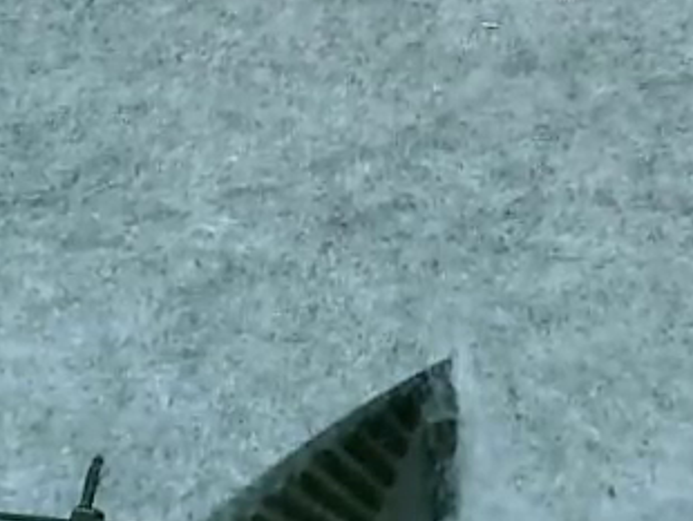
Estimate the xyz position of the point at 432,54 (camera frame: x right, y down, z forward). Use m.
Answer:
(0.017, -0.041, 0.200)

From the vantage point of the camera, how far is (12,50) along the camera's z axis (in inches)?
9.01

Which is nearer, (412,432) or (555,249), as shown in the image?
(412,432)

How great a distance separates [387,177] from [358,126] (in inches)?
0.53

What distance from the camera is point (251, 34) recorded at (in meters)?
0.214

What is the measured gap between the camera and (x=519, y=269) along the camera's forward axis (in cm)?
17.8

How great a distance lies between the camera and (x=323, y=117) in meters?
0.201

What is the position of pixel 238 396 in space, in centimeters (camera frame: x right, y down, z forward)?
(-1.9, 2.4, 18.4)

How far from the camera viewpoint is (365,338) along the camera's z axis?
182 mm

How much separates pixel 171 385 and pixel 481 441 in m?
0.058

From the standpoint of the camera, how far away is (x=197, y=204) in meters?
0.202

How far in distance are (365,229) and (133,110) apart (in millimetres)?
59

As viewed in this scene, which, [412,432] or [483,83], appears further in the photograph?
[483,83]

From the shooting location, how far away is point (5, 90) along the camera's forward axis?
22.5 centimetres

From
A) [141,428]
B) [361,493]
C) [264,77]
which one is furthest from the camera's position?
[264,77]

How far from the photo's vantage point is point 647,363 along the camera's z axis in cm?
16.6

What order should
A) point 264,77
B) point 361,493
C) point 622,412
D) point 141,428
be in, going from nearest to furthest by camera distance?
point 361,493
point 622,412
point 141,428
point 264,77

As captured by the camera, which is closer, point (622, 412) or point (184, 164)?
point (622, 412)

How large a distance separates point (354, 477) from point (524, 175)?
0.089m

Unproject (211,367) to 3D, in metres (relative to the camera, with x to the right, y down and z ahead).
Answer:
(-0.024, 0.019, 0.188)

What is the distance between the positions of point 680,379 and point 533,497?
0.031 m

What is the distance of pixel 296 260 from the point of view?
0.191 m

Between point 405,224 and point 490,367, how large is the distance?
0.032 m
